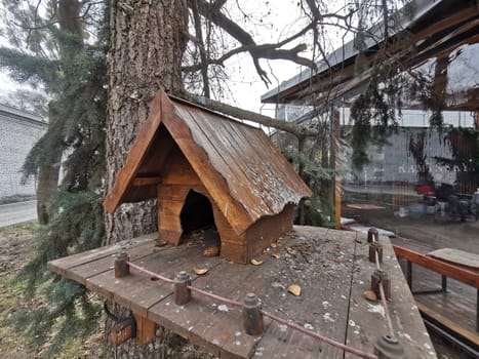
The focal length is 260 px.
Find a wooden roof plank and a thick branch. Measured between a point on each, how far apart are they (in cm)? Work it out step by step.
Wooden roof plank: pixel (211, 172), depth ≈ 65.5 cm
Thick branch: pixel (251, 116), depth ≈ 137.1 cm
Difference across the image ≈ 34.3 cm
Depth difference = 137.1 - 65.5 = 71.6 cm
Total distance = √(difference across the image² + depth difference²) = √(34.3² + 71.6²) = 79.4 cm
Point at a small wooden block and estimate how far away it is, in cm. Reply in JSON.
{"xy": [145, 329], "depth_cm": 76.4}
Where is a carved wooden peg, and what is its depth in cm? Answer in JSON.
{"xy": [252, 315], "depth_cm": 49.3}
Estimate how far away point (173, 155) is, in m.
0.89
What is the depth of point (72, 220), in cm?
135.6
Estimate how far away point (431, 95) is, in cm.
184.3
